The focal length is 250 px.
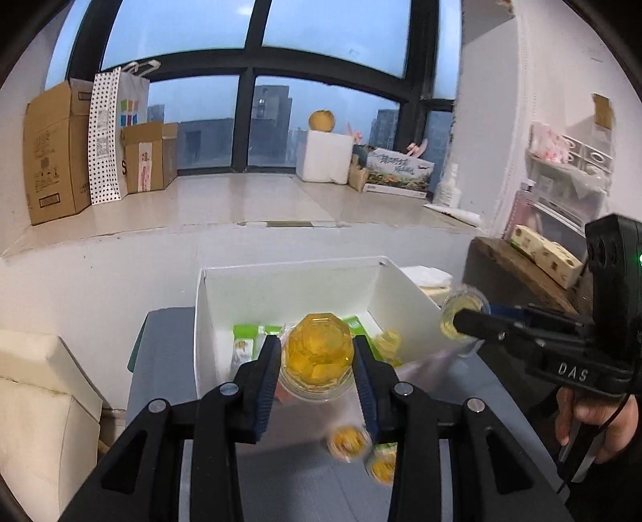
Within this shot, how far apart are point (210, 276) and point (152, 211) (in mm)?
293

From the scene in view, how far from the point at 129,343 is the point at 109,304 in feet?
0.408

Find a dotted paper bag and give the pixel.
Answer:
(106, 137)

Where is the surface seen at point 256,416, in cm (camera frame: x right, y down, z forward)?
(-2.0, 4.6, 7.1)

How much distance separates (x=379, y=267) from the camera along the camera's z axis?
40.1cm

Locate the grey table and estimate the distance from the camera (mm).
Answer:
(474, 386), 319 mm

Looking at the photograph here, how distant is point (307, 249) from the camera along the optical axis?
48.8 cm

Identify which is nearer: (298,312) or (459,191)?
(298,312)

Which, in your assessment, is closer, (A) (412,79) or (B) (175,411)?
(B) (175,411)

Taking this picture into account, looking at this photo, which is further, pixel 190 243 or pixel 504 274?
pixel 504 274

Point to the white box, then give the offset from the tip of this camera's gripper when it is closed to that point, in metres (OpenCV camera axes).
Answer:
(405,305), offset (0.134, 0.007, 0.222)

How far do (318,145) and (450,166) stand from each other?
1.563ft

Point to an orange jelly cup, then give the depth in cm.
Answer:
(318, 355), 11.3 cm

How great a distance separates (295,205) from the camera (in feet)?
1.781

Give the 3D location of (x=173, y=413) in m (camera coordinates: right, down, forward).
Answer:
(-0.050, 0.047, 0.066)

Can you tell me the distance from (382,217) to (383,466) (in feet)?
1.675

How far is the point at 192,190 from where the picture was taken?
59.0 cm

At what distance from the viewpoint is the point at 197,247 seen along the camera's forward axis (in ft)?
1.345

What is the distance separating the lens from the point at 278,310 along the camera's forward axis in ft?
1.234

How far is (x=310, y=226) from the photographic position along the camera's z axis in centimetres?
46.6

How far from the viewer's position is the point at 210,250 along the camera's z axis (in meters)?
0.423
